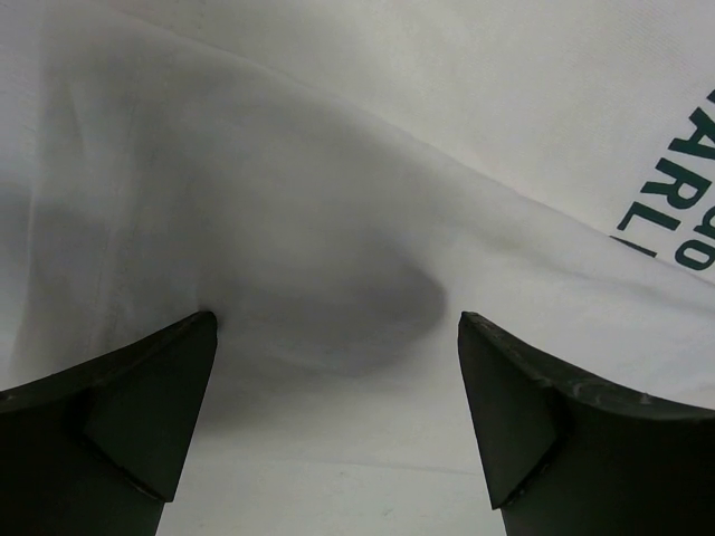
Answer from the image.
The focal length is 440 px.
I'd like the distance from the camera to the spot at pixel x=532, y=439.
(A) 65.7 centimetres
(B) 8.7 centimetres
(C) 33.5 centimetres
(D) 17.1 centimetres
B
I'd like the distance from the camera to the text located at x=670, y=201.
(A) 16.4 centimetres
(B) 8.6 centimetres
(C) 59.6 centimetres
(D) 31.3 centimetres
A
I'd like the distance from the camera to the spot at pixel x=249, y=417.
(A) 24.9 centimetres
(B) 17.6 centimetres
B
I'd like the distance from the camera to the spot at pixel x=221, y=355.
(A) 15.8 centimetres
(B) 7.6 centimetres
A
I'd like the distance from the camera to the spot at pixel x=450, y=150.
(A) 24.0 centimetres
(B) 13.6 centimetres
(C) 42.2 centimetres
B
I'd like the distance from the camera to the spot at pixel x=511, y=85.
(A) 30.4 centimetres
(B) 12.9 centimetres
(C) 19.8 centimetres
B
